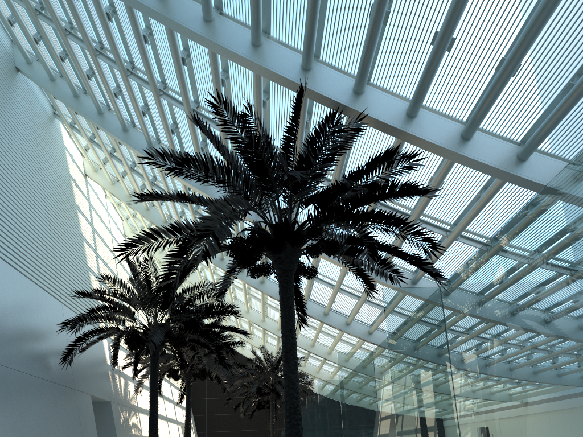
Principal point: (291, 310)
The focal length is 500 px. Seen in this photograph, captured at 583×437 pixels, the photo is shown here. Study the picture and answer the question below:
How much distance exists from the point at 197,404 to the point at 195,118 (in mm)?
31574

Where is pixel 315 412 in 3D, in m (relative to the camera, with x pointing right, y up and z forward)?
(0.60, -2.52, 12.35)

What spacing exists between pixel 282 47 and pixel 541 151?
4.65m

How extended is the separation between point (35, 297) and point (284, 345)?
7852 millimetres

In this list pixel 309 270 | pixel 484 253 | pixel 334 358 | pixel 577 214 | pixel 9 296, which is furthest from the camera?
pixel 334 358

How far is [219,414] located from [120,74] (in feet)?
93.2

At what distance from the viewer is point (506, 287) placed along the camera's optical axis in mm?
3127

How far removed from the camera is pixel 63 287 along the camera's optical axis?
48.0 feet

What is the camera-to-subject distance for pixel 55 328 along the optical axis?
13.1 metres

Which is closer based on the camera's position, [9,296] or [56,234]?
[9,296]

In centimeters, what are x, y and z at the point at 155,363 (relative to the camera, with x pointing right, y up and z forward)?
(-358, -140, 1307)

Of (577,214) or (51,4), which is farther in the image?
(51,4)

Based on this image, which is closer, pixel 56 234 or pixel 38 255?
pixel 38 255

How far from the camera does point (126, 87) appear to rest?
1224cm

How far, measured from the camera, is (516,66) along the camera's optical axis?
6545 mm

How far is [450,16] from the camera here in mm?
6280

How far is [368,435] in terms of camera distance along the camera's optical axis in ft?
22.0

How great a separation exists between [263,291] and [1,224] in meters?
10.3

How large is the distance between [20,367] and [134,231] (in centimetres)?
1756

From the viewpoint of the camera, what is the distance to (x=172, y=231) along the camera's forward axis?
26.2 feet

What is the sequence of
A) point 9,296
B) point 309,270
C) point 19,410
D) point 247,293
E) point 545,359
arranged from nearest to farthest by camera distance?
point 545,359 < point 309,270 < point 19,410 < point 9,296 < point 247,293

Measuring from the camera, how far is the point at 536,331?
9.20 feet

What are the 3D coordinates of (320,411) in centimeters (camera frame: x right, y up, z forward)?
(56, -194, 955)
